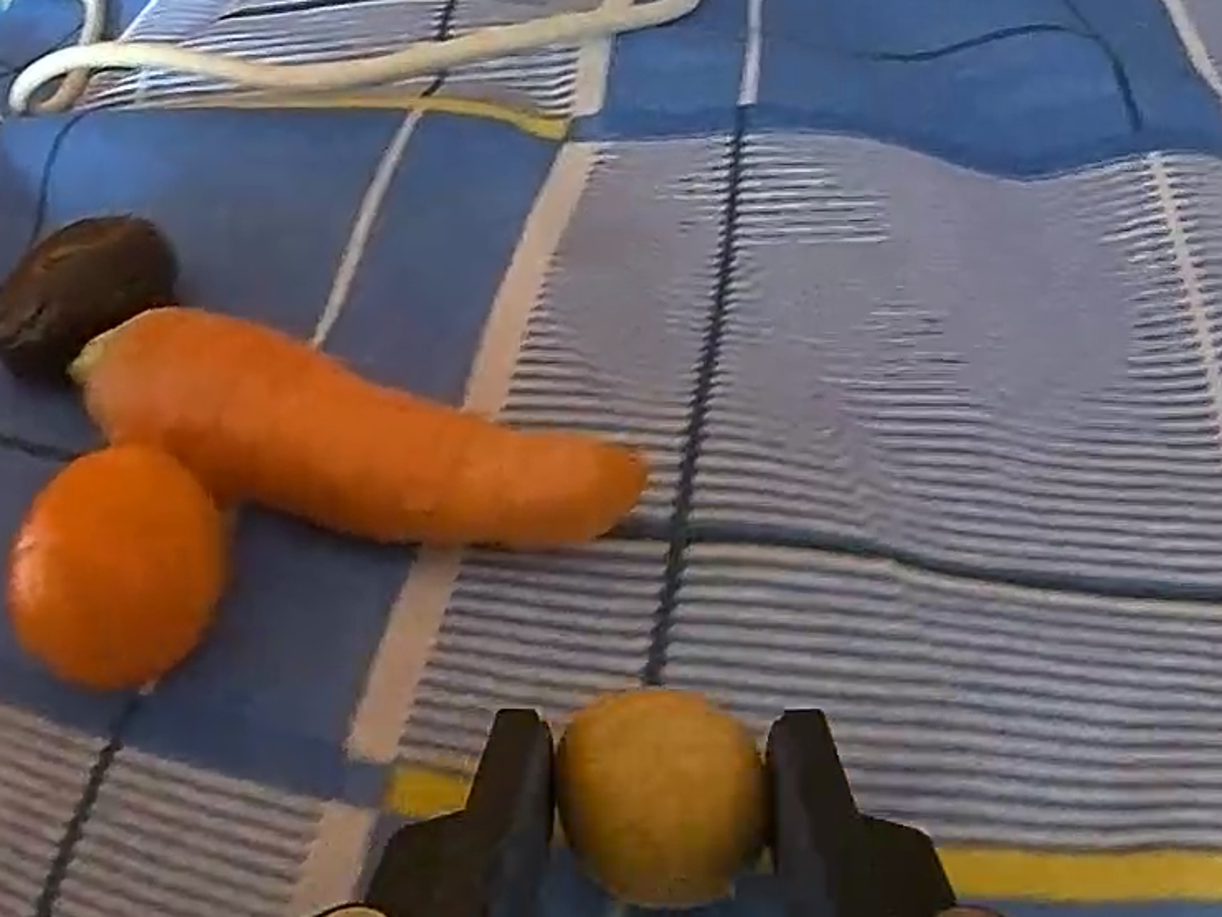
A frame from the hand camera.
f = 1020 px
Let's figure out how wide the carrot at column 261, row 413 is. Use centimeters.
2.3 cm
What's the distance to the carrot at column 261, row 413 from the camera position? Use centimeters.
14.9 cm
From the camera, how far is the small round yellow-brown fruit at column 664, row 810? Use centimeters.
10.8 cm
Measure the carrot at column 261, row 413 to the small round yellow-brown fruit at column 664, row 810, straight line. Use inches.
3.4 in
